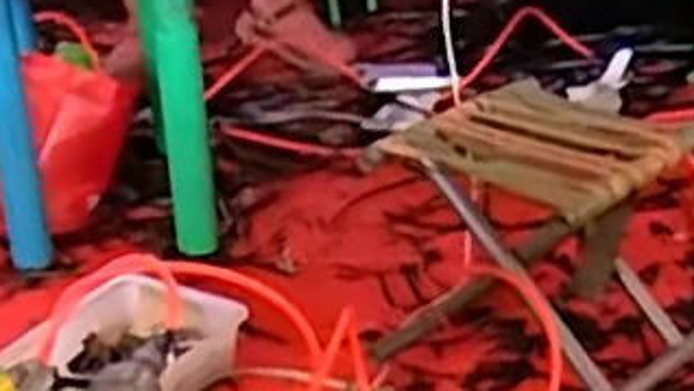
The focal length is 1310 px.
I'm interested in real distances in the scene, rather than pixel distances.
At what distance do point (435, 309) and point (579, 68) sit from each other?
3.382 feet

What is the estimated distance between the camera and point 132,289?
1624 mm

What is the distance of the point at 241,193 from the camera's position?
2087mm

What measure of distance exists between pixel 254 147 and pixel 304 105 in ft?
0.580

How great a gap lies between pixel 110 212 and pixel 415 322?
2.077 feet

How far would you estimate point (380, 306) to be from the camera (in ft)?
5.979

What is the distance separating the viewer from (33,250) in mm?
1965

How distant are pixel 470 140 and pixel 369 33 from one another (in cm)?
131.2

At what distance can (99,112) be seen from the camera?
78.31 inches

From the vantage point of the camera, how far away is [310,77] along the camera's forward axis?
8.377 feet

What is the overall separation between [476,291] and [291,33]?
4.279 feet

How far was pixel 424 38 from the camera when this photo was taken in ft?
9.243

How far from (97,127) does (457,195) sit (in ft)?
2.203

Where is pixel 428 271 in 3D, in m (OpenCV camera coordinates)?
(0.116, 0.108, 1.868)

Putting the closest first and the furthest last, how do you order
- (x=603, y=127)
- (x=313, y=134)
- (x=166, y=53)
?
(x=603, y=127)
(x=166, y=53)
(x=313, y=134)

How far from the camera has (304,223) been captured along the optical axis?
2062 millimetres

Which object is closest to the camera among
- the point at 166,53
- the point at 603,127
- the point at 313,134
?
the point at 603,127

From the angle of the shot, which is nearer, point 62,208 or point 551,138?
point 551,138

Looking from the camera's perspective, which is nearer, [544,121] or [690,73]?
[544,121]

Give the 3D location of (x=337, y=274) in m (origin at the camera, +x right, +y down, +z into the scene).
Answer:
(-0.014, 0.111, 1.853)

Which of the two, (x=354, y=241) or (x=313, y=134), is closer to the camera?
(x=354, y=241)

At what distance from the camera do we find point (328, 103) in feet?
8.023

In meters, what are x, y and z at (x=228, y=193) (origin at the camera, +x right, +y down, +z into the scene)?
(-0.189, -0.003, 2.088)
